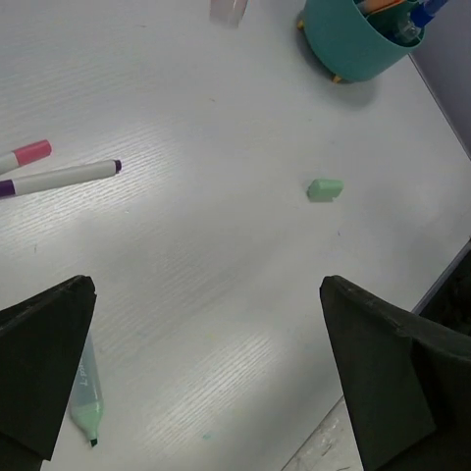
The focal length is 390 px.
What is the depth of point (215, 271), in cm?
37.7
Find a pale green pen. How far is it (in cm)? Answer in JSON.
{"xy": [86, 392], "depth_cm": 29.5}
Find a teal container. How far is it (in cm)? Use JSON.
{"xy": [361, 44], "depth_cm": 46.6}
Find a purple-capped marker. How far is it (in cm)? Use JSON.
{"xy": [47, 180], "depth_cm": 31.8}
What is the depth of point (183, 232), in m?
0.371
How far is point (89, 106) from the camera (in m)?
0.358
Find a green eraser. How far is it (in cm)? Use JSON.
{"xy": [325, 189], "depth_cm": 45.2}
